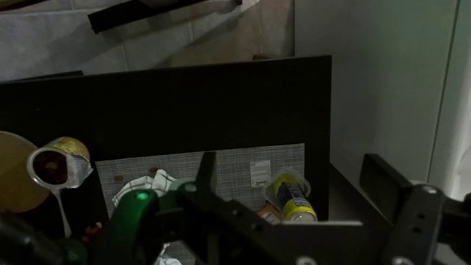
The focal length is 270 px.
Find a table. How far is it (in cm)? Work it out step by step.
Location: (166, 118)
Edge pixels: (21, 135), (329, 137)
Span in pixels = √((329 − 21)² + (137 − 135)²) = 308 px
Physical span ≈ 63.2 cm
Depth = focal length × physical span / span in pixels = 270 × 63.2 / 308 = 55.4 cm
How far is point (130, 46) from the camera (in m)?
1.203
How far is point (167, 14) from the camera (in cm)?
117.4
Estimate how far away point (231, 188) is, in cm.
60.7
